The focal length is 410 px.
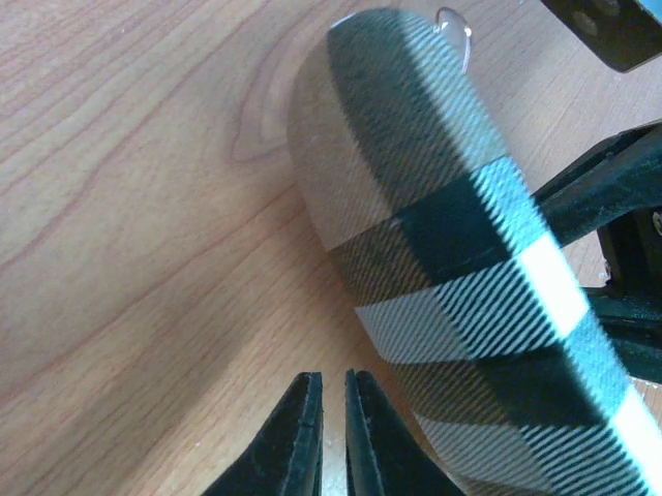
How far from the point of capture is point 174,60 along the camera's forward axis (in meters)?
0.130

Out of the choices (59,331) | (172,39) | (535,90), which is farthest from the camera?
(535,90)

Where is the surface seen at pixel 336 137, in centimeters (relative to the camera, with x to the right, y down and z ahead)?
(0.2, -2.5, 9.0)

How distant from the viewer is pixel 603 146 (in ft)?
0.416

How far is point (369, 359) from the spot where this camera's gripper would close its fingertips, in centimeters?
4.5

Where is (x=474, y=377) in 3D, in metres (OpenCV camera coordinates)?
(0.031, 0.027, 0.085)

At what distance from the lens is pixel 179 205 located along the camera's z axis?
0.121 meters

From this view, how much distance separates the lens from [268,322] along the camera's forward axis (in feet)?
0.413

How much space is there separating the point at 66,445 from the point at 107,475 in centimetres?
1.2

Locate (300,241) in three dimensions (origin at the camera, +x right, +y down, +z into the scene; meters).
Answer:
(-0.009, -0.003, 0.136)

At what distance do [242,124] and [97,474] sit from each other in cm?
10.8

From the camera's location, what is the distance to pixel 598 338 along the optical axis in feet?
0.251

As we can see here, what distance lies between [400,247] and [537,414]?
4.2cm

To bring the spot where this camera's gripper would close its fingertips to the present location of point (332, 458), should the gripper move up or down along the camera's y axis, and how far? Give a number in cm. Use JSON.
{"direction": "down", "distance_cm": 3.0}

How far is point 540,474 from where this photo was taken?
0.270 ft

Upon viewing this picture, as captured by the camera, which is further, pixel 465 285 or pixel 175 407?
pixel 175 407

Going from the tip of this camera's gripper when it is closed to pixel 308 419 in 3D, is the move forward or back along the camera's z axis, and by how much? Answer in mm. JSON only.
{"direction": "back", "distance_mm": 22}

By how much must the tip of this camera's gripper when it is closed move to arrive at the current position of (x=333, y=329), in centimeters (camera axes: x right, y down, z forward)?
(0.1, -0.8, 4.0)

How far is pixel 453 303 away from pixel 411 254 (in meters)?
0.013

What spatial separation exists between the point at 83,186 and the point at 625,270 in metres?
0.167

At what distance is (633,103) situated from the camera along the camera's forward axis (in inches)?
10.05

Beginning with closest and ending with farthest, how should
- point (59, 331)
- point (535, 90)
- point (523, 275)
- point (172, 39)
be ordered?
1. point (523, 275)
2. point (59, 331)
3. point (172, 39)
4. point (535, 90)

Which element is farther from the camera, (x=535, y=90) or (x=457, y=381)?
(x=535, y=90)

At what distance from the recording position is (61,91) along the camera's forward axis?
0.114m

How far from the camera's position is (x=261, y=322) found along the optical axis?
125 mm

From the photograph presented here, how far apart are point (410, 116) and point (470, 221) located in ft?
0.077

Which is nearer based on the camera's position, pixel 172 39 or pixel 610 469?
pixel 610 469
